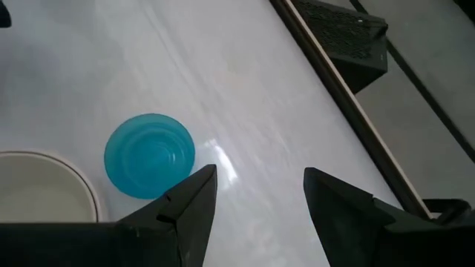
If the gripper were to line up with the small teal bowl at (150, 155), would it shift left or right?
left

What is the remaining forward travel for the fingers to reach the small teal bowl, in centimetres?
roughly 23.3 cm

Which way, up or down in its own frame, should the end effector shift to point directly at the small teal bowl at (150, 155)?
down

